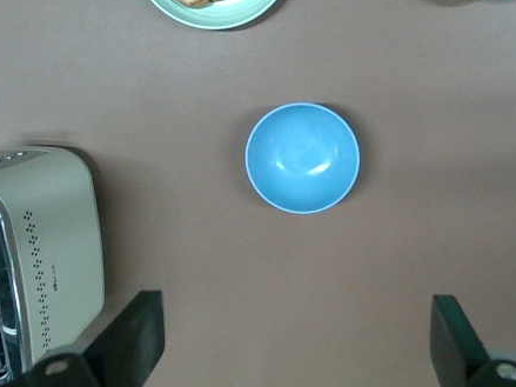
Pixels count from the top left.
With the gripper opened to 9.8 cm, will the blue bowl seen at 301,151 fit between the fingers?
no
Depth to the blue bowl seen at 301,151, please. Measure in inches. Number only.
22.9
